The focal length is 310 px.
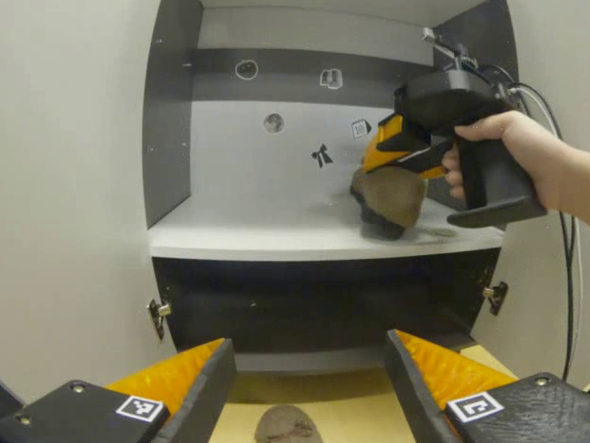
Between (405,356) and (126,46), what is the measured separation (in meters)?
0.35

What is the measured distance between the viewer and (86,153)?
18.9cm

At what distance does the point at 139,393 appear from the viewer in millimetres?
93

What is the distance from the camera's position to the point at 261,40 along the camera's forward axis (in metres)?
0.48

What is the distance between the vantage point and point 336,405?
434mm

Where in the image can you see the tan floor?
(378, 433)

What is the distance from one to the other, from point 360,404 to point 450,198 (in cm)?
46.2

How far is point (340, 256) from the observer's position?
0.34 metres

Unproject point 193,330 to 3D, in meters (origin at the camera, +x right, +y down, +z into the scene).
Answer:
(-0.165, 0.204, 0.444)

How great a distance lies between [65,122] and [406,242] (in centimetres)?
37.5

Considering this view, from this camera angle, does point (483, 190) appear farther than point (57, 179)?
Yes

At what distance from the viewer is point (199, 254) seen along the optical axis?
1.057 ft

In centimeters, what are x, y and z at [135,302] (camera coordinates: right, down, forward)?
(-16.8, 10.2, 27.8)

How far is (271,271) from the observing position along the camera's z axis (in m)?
0.62

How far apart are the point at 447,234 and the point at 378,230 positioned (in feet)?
0.33

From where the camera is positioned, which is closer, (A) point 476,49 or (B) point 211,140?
(A) point 476,49

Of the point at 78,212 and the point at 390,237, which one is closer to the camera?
the point at 78,212

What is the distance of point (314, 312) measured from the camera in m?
0.53
